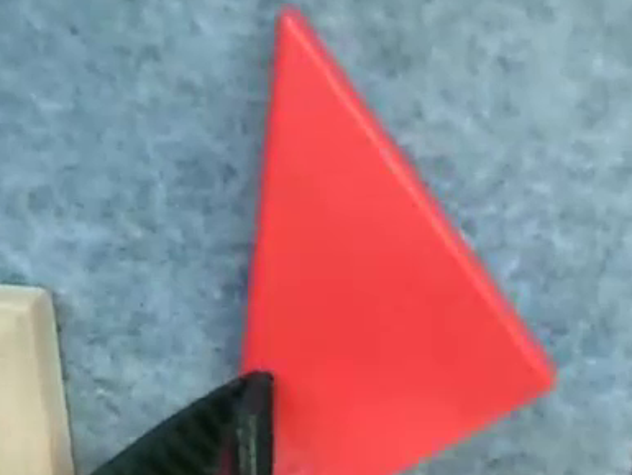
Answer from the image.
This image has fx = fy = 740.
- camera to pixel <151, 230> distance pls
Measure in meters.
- Pixel <151, 230> sits about 0.121 meters away.
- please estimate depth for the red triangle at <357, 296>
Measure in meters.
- Depth: 0.115 meters.
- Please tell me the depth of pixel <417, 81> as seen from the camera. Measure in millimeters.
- Its depth is about 112 millimeters.
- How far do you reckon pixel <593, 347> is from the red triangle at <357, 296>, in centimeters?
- Estimated: 4.1 centimeters.
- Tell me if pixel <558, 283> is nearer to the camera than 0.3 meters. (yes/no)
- Yes
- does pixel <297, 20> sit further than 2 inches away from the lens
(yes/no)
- Yes
